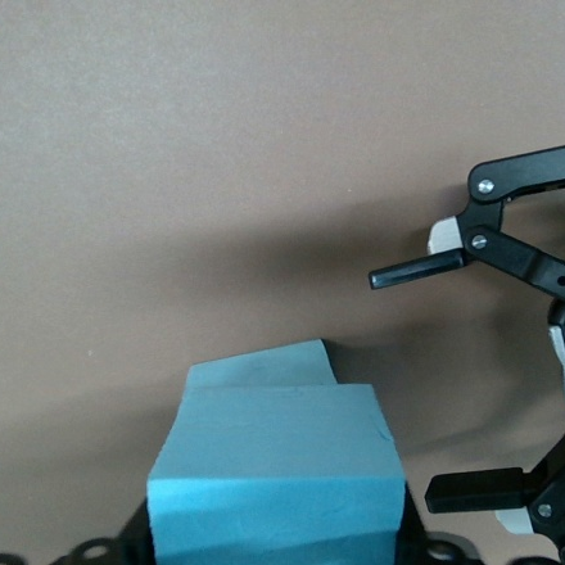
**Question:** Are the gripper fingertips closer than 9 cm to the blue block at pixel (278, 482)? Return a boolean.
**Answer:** True

